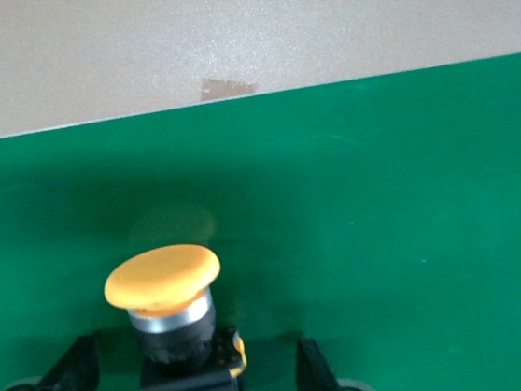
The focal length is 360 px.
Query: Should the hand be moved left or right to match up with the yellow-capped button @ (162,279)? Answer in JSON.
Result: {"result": "left"}
